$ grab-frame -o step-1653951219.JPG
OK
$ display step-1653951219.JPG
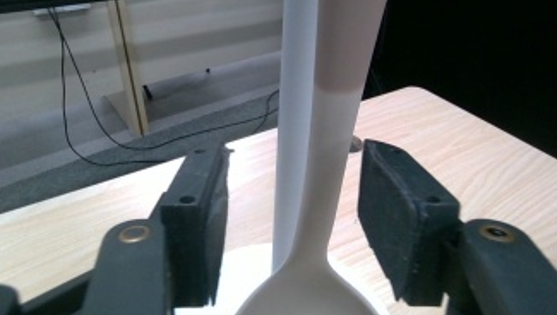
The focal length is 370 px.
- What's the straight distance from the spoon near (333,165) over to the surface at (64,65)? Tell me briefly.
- Just about 1.403 meters.
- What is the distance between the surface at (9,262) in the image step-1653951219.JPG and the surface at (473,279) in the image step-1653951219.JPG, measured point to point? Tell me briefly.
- My estimate is 0.434 meters.
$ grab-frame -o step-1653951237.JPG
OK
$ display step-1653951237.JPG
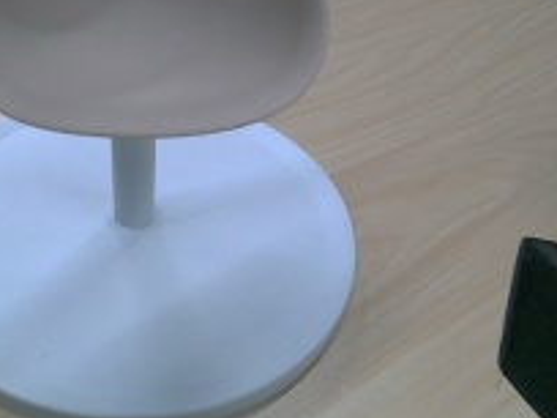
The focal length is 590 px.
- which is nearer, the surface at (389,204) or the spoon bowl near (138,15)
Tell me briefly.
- The spoon bowl near (138,15) is closer.
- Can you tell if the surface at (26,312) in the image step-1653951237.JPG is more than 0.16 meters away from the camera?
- yes
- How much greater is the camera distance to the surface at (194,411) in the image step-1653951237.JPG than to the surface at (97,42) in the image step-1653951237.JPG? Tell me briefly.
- It's 0.068 meters farther away.
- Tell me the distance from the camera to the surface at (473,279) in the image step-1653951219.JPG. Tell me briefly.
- It's 0.065 meters away.
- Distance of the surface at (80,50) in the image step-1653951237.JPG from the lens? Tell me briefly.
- Somewhere near 0.134 meters.
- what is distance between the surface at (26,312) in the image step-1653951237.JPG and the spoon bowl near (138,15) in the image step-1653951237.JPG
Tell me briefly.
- It comes to 0.134 meters.
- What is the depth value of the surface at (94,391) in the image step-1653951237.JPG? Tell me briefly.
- It's about 0.201 meters away.
